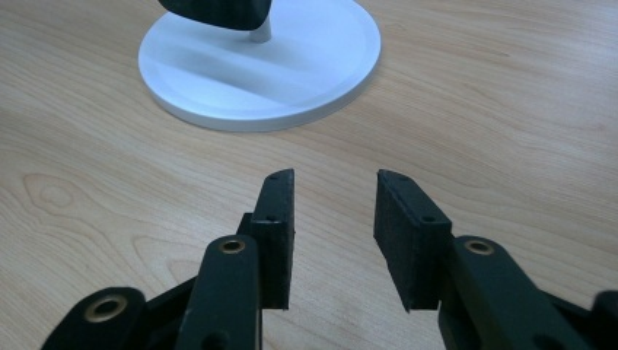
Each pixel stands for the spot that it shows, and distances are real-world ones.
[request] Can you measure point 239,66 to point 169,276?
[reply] Best guess: 16.7 centimetres.
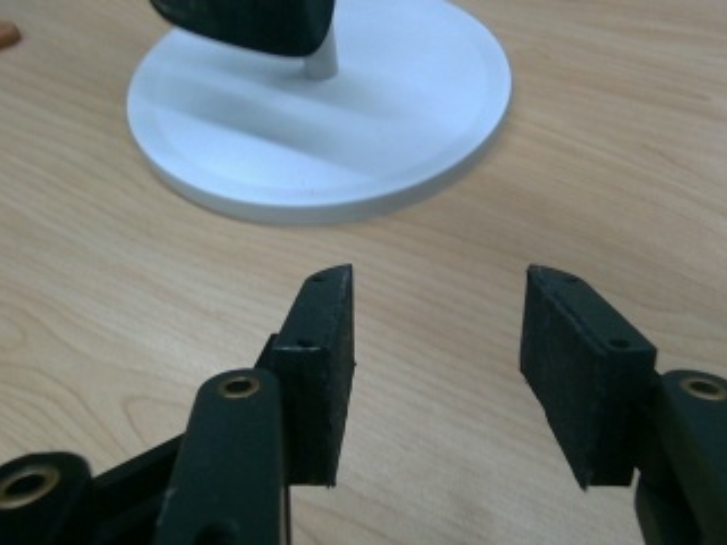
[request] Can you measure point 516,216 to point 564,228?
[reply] Best guess: 2.1 centimetres.
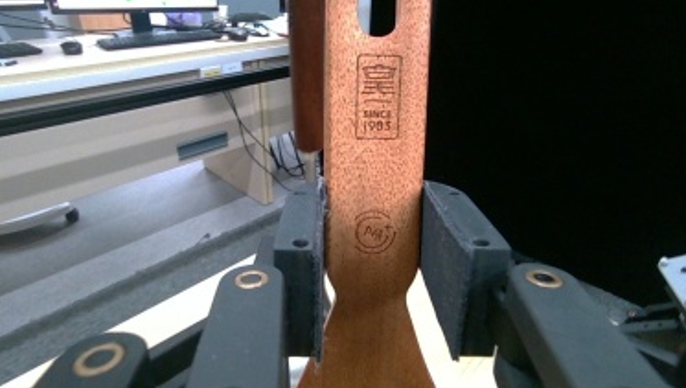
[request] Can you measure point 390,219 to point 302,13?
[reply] Best guess: 12.7 centimetres.
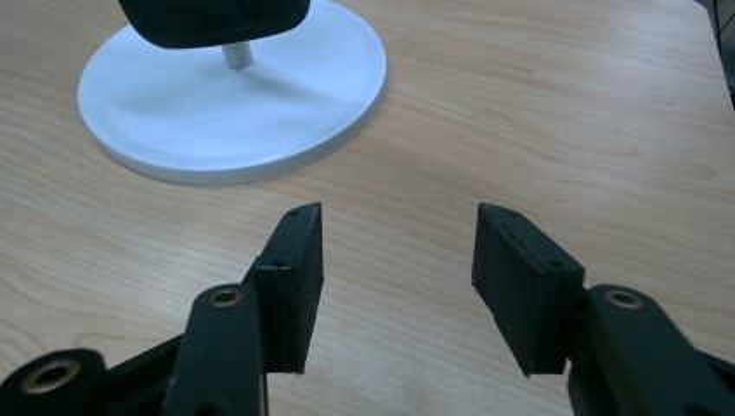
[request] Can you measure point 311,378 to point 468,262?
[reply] Best guess: 9.2 centimetres.
